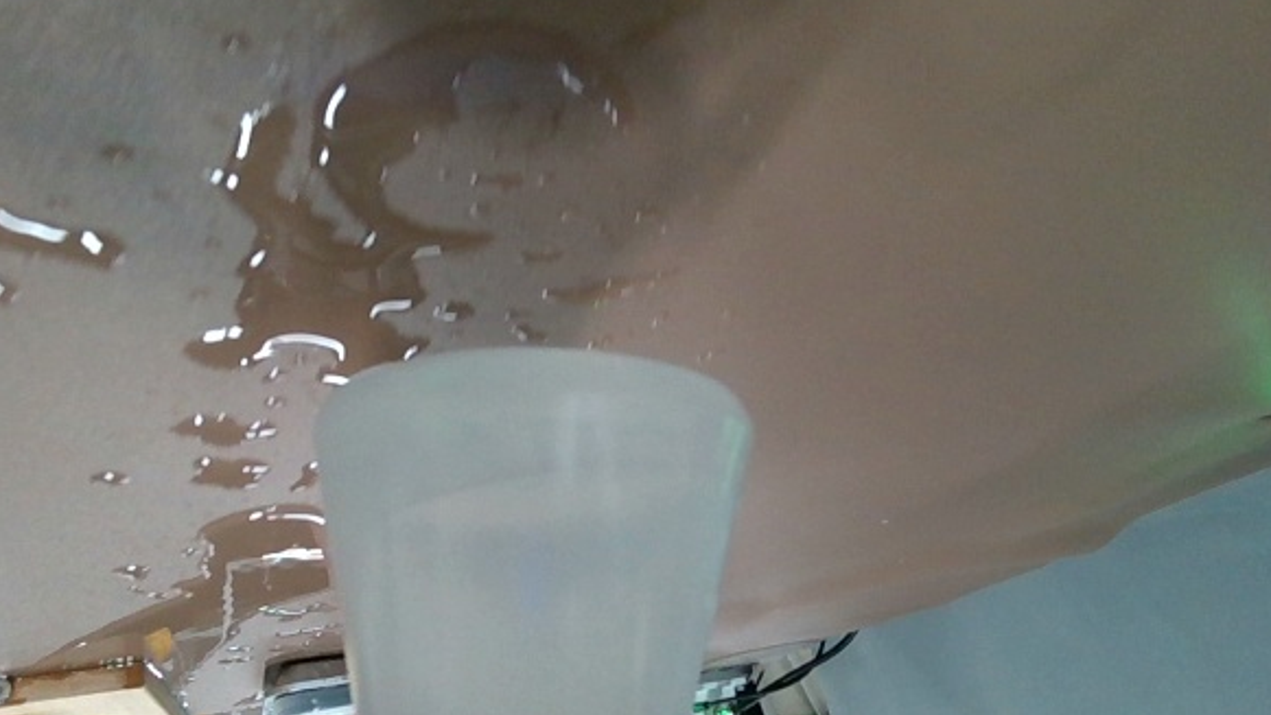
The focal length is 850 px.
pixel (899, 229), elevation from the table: 0in.
